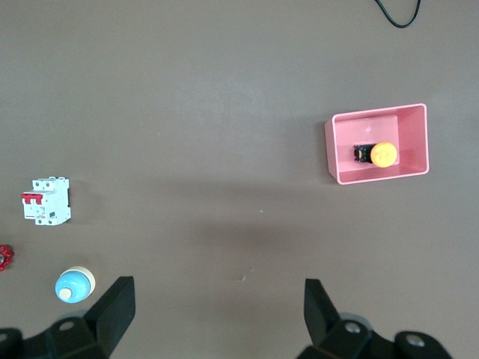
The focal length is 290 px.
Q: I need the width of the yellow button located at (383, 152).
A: The real width of the yellow button located at (383, 152) is roughly 1.5in.
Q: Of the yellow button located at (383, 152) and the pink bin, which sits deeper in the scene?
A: Comparing the pink bin and the yellow button located at (383, 152), the more distant object is the pink bin.
